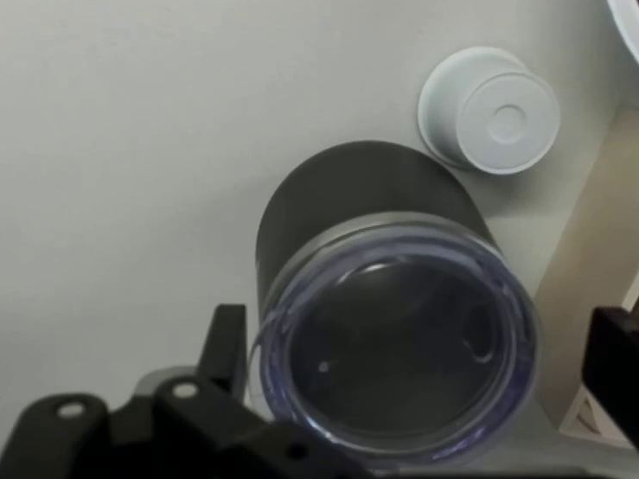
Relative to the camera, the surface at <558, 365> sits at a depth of 275 mm.
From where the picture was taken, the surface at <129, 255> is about 292 mm away.
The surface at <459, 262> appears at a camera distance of 173 mm.
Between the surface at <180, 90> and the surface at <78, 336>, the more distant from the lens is the surface at <78, 336>.
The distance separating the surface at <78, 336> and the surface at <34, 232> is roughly 57 mm.
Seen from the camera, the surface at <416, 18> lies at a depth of 260 mm.
